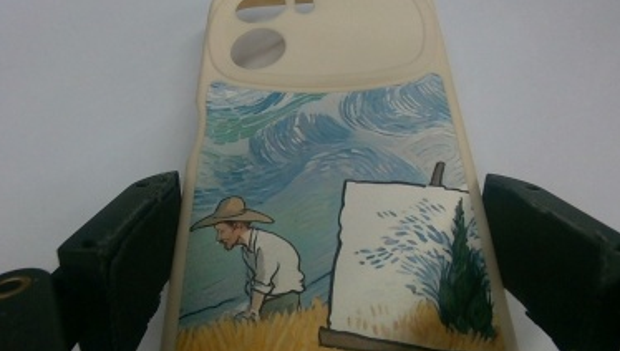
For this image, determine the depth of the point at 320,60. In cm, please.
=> The depth is 10 cm.
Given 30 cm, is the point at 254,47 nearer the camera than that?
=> Yes
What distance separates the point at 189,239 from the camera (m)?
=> It's about 0.08 m away.
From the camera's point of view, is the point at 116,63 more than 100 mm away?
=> Yes
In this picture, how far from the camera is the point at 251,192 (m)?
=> About 0.08 m from the camera.
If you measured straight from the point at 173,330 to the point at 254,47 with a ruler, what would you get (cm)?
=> The distance is about 8 cm.
